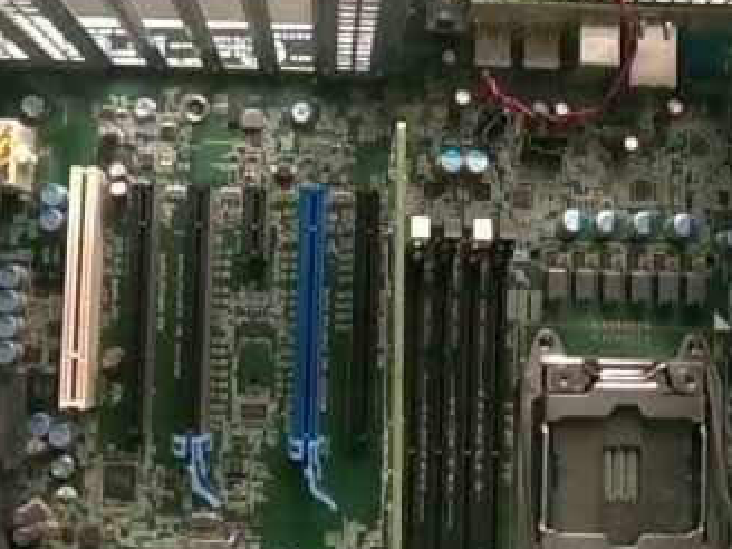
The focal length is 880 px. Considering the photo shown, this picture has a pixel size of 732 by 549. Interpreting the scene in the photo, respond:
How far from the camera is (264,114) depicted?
327 millimetres

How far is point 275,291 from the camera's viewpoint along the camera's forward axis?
1.065ft

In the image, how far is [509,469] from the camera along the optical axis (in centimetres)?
32.3

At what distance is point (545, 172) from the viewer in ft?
1.086

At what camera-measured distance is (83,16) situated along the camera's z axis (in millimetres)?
270

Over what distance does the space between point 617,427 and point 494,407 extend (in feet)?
0.150

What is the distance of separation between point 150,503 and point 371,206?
13.4cm

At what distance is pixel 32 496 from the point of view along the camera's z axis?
0.316 meters

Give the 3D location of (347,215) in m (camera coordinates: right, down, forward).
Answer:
(-0.007, -0.022, 0.327)

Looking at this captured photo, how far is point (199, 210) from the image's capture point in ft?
1.040

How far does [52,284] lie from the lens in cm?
32.0

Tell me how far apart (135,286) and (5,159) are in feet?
0.203

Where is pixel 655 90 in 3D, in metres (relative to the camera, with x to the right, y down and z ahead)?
(0.102, -0.065, 0.311)

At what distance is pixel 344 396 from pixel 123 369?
8.0 centimetres

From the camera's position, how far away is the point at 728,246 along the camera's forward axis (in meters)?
0.331

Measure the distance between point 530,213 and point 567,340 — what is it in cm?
4.9

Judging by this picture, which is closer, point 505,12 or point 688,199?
point 505,12

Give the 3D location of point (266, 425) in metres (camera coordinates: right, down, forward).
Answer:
(-0.036, 0.055, 0.322)

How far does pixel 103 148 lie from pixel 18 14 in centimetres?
6.8
